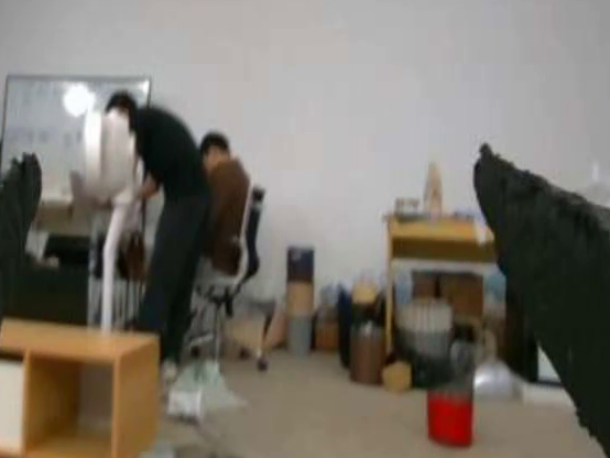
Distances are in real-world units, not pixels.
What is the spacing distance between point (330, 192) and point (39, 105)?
264.4 cm

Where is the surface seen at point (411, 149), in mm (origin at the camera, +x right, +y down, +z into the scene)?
(808, -482, 4337)

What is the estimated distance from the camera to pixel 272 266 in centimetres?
434.1

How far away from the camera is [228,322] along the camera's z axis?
11.586ft

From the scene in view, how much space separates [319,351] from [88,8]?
10.065 ft

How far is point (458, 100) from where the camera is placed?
14.237 ft

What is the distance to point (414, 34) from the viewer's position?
438.8cm

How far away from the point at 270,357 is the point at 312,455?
165.4 centimetres

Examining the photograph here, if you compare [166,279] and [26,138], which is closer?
[166,279]

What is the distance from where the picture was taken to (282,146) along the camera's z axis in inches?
173.24

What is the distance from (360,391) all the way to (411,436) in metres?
0.685

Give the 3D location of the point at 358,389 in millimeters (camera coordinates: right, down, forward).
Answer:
(287, 677, 3194)

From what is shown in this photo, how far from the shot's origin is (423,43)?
438.0cm

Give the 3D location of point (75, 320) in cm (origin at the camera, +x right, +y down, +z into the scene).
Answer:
(-76.1, 23.0, 169.7)

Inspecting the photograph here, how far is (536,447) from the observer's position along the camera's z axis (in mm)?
2494

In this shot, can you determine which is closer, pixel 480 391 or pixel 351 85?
pixel 480 391

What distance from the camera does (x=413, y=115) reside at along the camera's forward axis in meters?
4.352

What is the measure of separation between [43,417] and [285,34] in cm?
344.8

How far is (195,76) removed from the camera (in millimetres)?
4485

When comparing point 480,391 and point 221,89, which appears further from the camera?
point 221,89

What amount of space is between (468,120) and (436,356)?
1.579 metres
